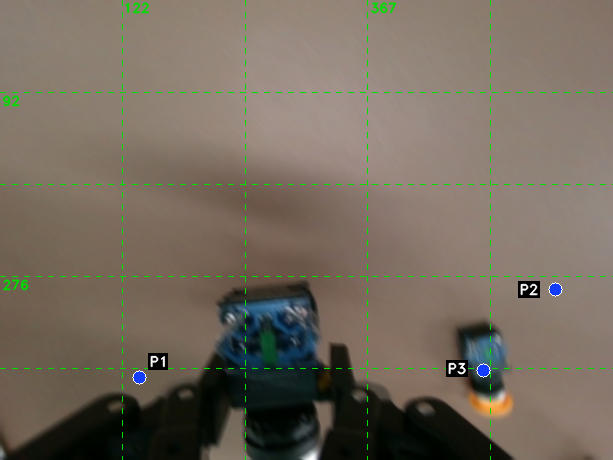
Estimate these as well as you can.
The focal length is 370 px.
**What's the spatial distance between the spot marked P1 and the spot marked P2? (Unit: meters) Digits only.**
0.42

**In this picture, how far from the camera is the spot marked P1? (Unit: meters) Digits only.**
0.36

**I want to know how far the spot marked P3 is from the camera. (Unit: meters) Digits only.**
0.34

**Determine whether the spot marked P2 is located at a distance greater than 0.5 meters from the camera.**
nope

